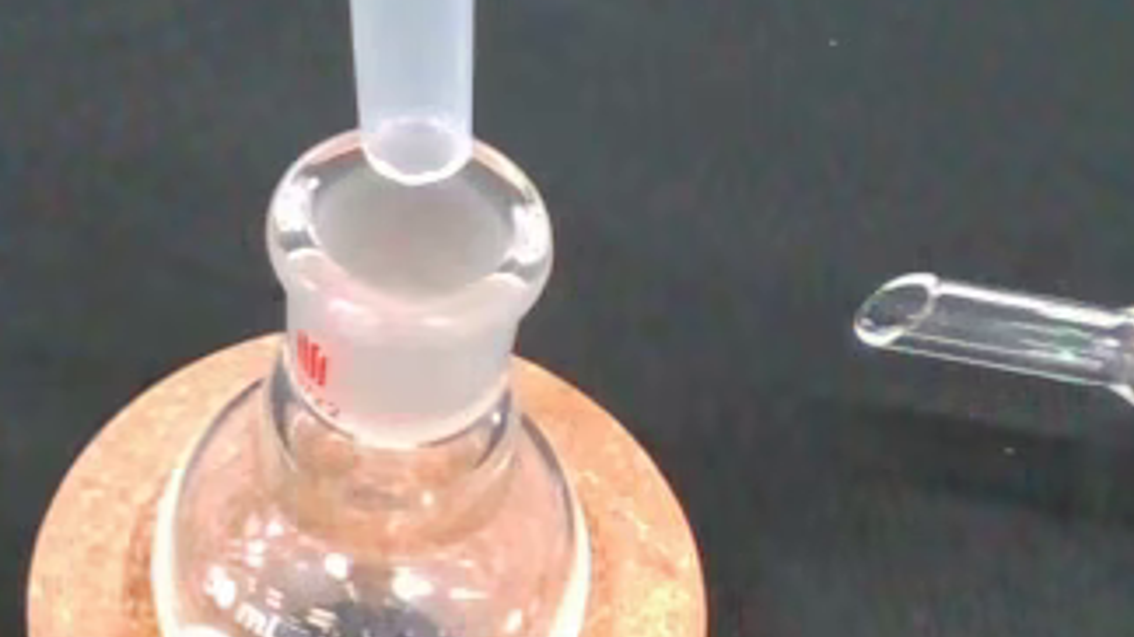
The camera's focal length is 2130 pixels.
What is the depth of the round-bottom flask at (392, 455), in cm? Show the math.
Physical size ≈ 4.0 cm
Edge pixels: (190, 455), (551, 455)
Apparent size = 551 − 190 = 361 px
Distance = focal length × physical size / apparent size = 2130 × 4.0 / 361 = 23.6 cm
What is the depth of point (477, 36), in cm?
35.0
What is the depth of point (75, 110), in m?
0.33
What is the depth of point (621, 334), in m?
0.31
